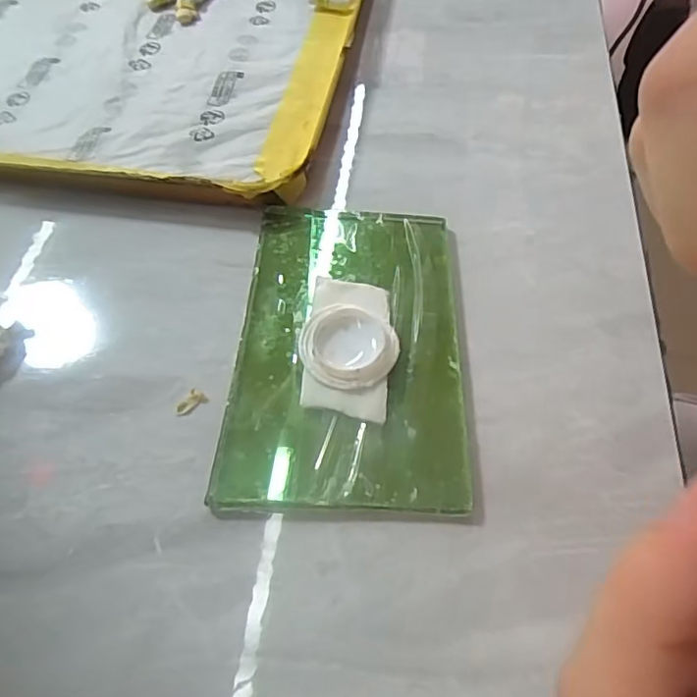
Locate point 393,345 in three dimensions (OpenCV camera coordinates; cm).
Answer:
(1.3, -0.1, 16.7)

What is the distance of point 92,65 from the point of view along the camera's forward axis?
254 mm

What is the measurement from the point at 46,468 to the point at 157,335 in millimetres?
50

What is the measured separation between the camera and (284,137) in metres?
0.225

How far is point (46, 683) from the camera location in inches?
5.16

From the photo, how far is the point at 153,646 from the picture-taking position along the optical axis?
0.135m

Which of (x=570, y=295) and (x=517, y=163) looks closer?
(x=570, y=295)

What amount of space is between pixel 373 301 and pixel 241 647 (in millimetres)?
101

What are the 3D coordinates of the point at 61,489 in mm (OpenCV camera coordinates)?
(-78, 38, 156)

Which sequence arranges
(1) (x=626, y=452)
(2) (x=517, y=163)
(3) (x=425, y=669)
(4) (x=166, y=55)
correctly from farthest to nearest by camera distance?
1. (4) (x=166, y=55)
2. (2) (x=517, y=163)
3. (1) (x=626, y=452)
4. (3) (x=425, y=669)

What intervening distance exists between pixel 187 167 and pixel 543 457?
162 millimetres

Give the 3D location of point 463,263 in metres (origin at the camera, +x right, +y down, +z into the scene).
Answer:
(0.039, -0.029, 0.193)

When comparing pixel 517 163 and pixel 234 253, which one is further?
pixel 517 163

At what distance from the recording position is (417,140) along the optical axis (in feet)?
0.745

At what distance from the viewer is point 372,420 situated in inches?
6.21

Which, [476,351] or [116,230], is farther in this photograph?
[116,230]

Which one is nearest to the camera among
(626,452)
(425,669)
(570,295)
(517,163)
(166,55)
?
(425,669)

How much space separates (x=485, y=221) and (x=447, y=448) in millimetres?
90

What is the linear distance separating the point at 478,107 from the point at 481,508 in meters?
0.167

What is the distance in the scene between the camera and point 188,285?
0.191 meters

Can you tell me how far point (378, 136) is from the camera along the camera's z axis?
0.229 metres

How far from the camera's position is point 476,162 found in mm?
221

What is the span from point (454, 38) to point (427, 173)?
0.088 meters
